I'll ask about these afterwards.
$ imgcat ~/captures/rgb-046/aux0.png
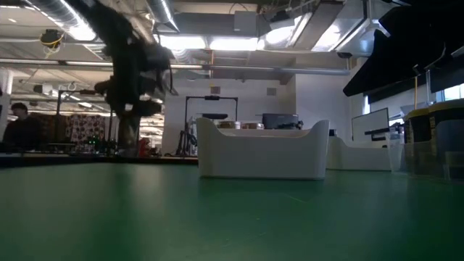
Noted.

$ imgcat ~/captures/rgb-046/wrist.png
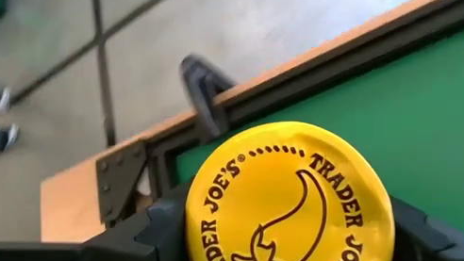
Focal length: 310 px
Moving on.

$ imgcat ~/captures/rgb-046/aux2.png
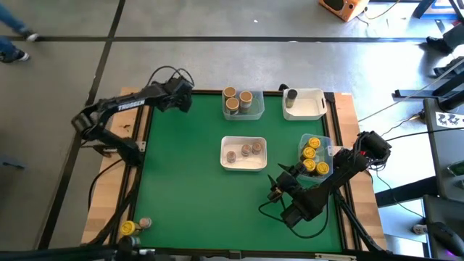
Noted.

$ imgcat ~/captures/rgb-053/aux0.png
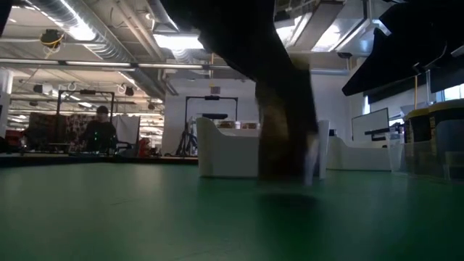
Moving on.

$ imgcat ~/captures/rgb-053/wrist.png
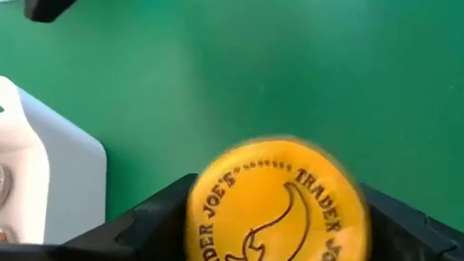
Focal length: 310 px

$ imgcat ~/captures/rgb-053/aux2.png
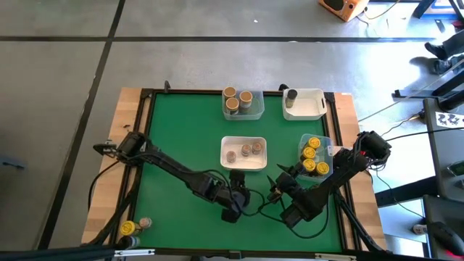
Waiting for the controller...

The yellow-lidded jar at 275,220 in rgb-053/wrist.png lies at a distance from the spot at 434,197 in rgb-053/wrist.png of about 13 cm.
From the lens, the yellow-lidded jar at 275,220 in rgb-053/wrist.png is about 7 cm away.
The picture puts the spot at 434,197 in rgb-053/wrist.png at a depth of 16 cm.
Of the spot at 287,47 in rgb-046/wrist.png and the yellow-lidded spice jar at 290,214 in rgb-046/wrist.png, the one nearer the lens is the yellow-lidded spice jar at 290,214 in rgb-046/wrist.png.
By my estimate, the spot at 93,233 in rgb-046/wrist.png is 29 cm from the camera.
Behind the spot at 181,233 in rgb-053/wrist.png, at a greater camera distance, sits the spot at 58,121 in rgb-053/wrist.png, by 11 cm.
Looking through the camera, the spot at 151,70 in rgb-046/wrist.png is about 146 cm away.
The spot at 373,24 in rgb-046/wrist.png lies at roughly 20 cm from the camera.
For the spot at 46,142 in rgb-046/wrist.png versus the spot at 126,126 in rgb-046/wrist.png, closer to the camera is the spot at 126,126 in rgb-046/wrist.png.
